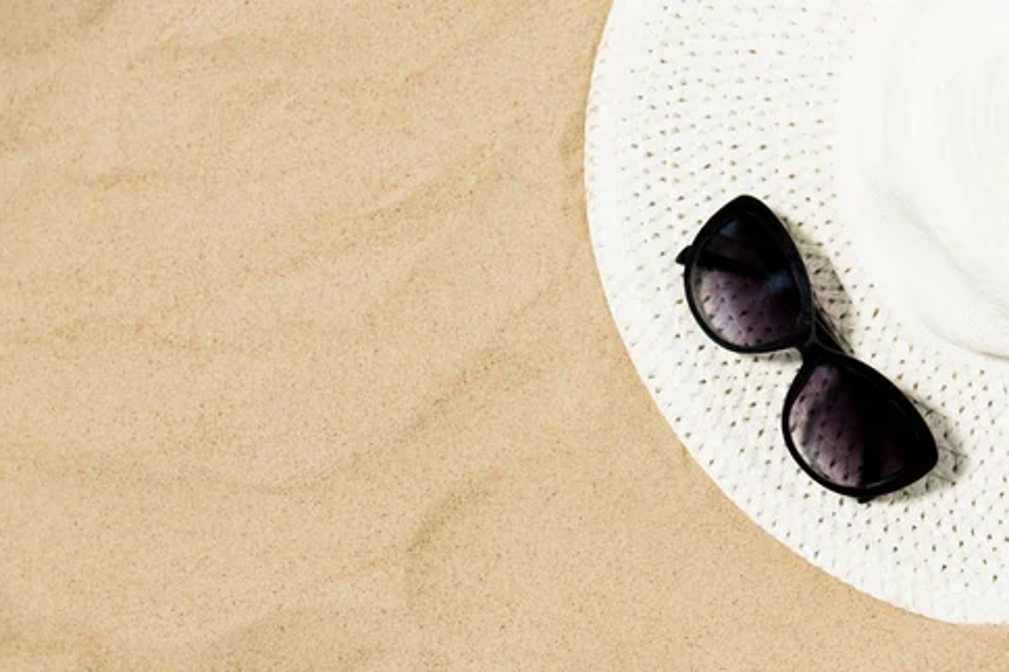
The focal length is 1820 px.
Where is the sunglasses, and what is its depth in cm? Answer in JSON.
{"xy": [829, 379], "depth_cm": 75.0}
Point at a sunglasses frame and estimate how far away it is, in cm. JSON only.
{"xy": [810, 348], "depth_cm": 74.8}
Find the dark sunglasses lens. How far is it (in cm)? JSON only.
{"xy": [858, 429], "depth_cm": 75.0}
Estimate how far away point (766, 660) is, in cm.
87.7
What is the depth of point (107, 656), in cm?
88.1
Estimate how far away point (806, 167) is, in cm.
75.8
